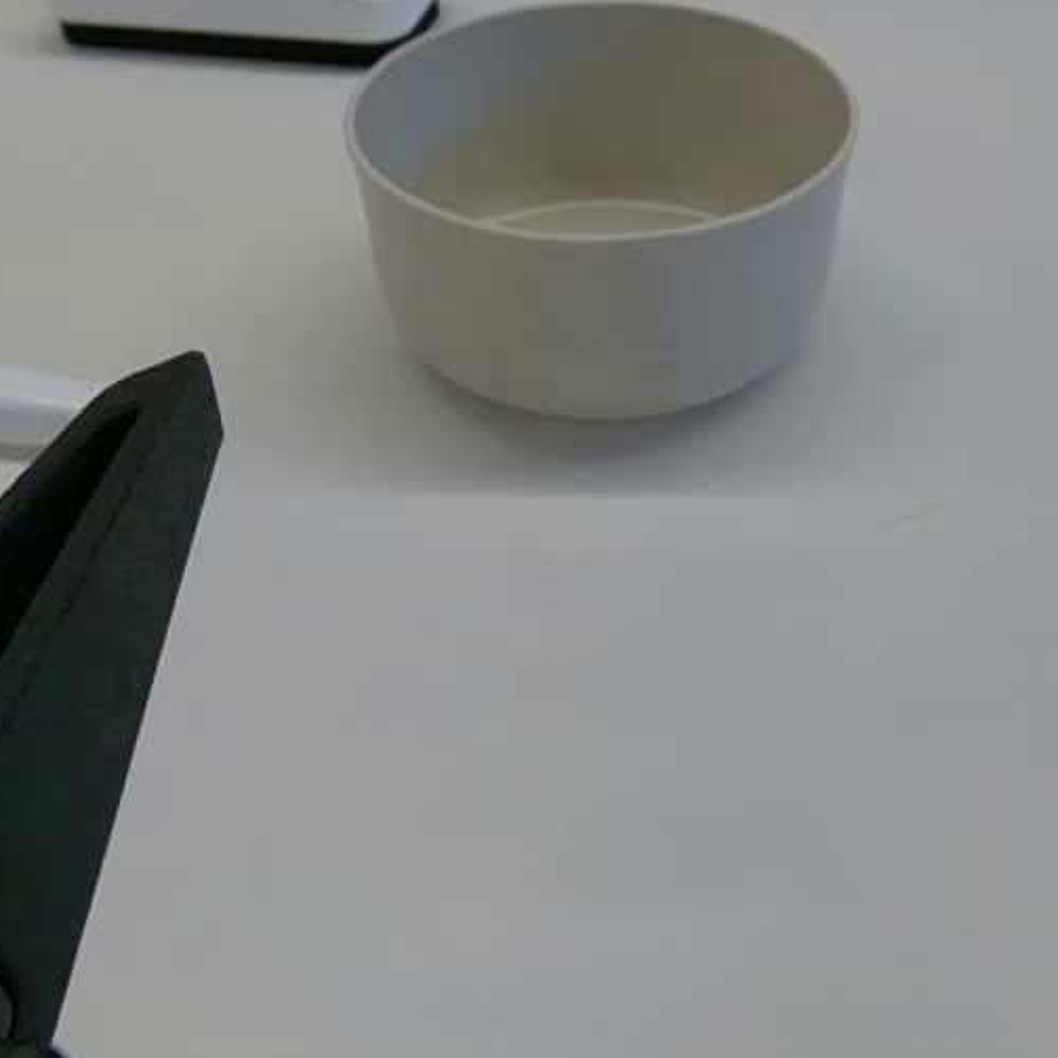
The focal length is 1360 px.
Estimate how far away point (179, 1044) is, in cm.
17.7
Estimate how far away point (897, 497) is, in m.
0.260
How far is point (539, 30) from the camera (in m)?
0.323
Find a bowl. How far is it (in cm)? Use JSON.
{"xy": [602, 139], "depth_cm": 33.8}
